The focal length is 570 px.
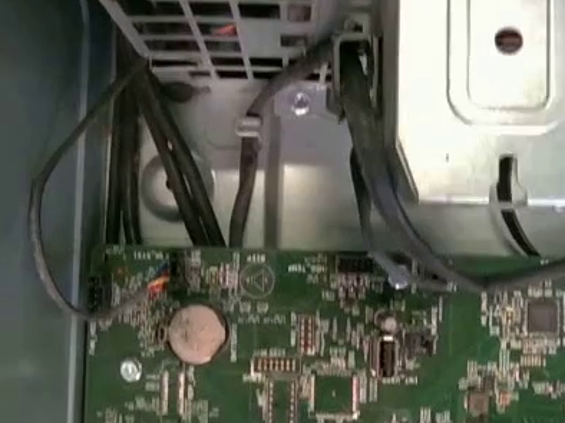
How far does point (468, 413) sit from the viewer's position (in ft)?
0.644

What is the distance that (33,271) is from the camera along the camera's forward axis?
16.6 centimetres

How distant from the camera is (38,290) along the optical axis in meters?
0.168

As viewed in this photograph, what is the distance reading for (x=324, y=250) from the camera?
216 mm

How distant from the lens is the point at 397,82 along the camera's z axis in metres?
0.124

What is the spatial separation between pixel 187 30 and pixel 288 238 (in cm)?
8.4

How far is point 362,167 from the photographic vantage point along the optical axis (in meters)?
0.138

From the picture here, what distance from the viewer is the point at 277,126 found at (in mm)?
222

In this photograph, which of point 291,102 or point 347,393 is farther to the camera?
point 291,102

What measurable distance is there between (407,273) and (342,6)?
0.309 ft

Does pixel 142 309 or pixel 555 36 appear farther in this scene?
pixel 142 309

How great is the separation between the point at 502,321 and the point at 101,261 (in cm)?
14.5

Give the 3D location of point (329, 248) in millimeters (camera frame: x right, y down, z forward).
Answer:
(18, 14, 216)

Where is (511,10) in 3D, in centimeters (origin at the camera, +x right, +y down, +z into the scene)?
(5.0, -4.4, 12.5)

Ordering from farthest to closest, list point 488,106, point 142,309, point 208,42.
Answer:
point 142,309 > point 208,42 > point 488,106

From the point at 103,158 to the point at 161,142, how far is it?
0.025 metres

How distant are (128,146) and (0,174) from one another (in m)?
0.077

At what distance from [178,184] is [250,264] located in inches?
1.64

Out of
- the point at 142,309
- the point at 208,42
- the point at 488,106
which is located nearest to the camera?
the point at 488,106

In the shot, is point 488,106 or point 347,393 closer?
point 488,106

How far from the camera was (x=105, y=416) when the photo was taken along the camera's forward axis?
0.652ft

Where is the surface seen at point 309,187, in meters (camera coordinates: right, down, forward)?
(0.010, -0.009, 0.220)

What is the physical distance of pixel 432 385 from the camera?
0.648 feet
